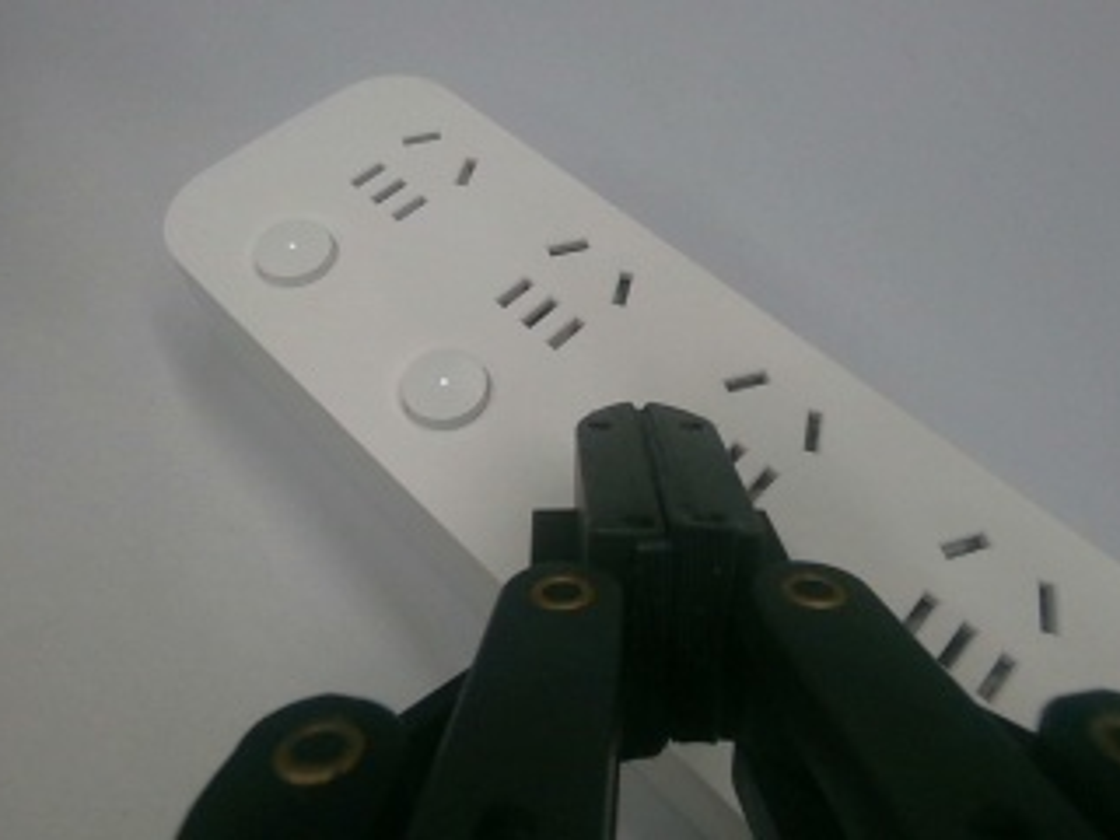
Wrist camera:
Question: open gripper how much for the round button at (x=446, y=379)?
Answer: 1.4 centimetres

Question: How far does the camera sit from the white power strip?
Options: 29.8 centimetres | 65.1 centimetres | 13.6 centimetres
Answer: 13.6 centimetres

